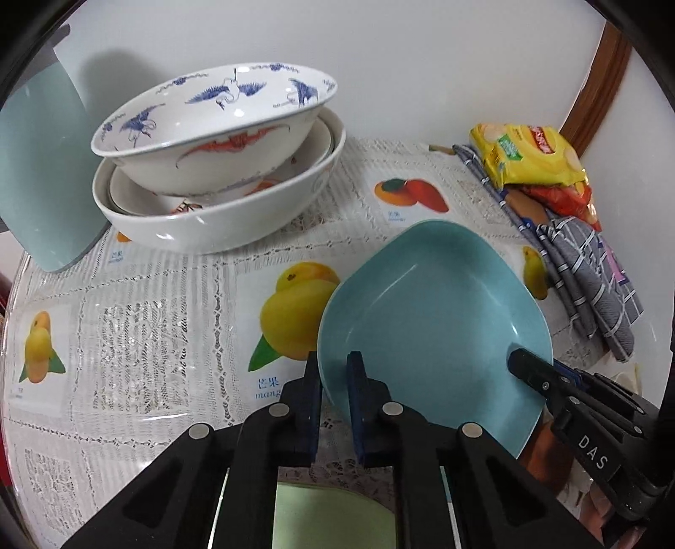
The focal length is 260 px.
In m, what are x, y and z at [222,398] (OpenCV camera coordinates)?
(-0.062, 0.058, 0.127)

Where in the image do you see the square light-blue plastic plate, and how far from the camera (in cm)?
(430, 313), 14.9 cm

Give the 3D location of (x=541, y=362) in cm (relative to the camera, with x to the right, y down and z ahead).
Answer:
(13.1, 4.3, 12.0)

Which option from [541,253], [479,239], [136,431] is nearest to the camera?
[136,431]

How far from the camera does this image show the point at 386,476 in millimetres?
120

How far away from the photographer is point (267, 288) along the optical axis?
0.533ft

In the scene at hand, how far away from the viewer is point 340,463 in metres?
0.12

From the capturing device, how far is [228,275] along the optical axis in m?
0.17

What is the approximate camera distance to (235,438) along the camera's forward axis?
69 millimetres

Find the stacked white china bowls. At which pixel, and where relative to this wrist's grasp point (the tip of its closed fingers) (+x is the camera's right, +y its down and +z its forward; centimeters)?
(220,169), offset (-5.8, -9.9, -1.7)

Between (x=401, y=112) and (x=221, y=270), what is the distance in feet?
1.00

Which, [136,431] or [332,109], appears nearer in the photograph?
[136,431]

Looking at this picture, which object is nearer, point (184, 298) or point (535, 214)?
point (184, 298)

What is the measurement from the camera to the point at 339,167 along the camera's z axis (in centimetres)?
24.4

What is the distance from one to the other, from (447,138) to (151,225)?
1.335 ft

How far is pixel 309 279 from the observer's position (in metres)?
0.17

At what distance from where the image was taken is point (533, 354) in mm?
137

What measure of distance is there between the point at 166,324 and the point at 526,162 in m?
0.41

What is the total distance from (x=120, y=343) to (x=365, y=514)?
176 mm
